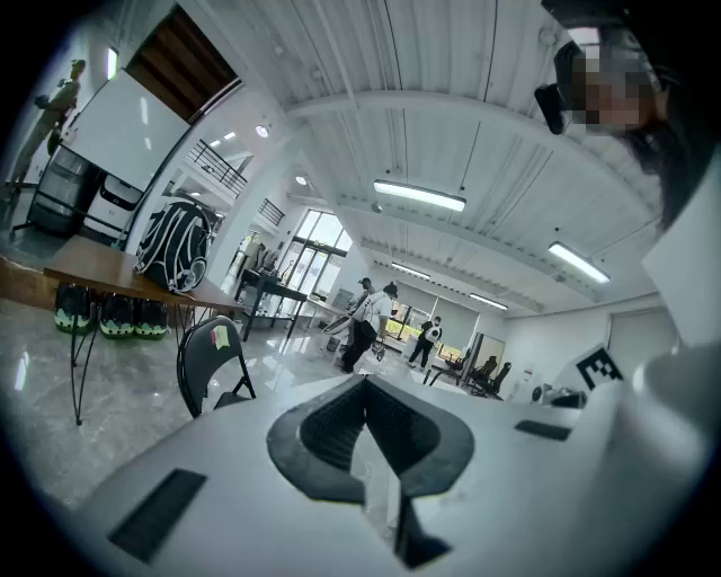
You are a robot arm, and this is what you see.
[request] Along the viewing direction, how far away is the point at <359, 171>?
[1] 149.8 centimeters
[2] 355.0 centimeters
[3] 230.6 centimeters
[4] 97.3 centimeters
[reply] 3
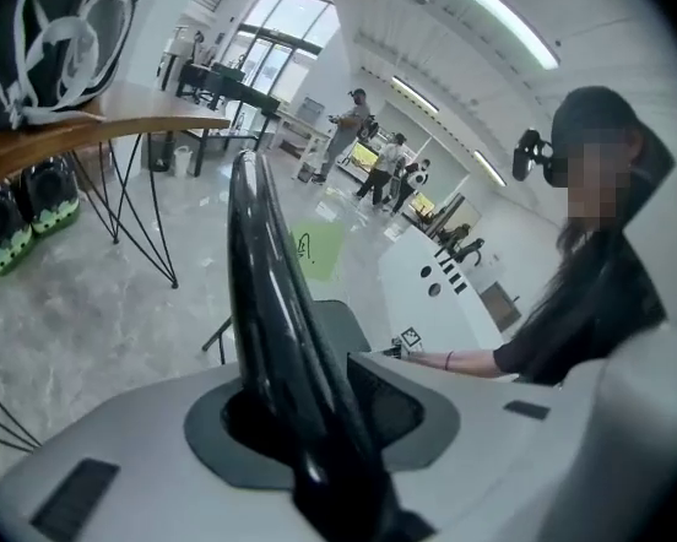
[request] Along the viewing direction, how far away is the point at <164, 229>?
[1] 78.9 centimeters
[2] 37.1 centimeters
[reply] 1
